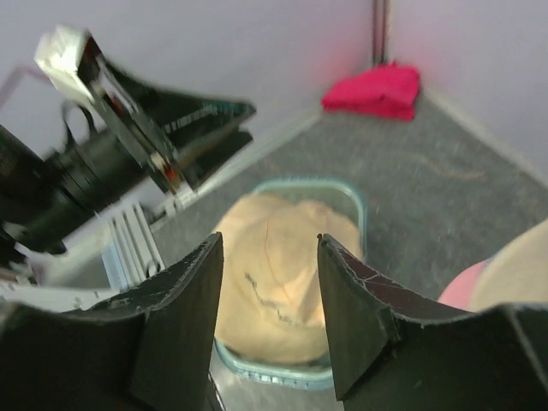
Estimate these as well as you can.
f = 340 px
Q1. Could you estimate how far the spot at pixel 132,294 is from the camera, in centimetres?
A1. 8.3 centimetres

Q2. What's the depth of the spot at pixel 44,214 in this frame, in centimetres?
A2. 24.8 centimetres

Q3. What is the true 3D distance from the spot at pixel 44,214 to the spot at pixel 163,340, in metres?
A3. 0.236 metres

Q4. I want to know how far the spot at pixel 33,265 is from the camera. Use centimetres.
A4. 78.3 centimetres

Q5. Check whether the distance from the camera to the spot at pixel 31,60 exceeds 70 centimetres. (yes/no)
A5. No

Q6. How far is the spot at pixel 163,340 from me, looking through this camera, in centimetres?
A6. 6.7 centimetres

